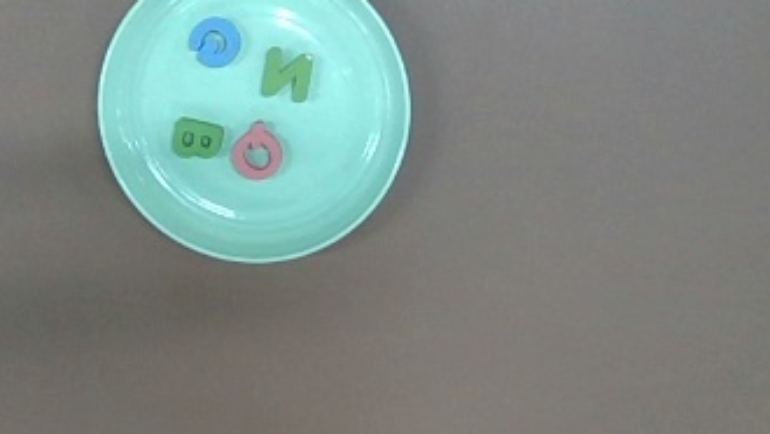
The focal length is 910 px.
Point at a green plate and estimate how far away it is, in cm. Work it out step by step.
Location: (255, 108)
Opposite edges: (99, 108), (409, 108)
Apparent span = 409 - 99 = 310 px
Physical span ≈ 19.7 cm
Depth = focal length · physical span / apparent span = 910 · 19.7 / 310 = 57.8 cm
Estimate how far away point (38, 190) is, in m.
0.611
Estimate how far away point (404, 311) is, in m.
0.621
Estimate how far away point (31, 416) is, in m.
0.643
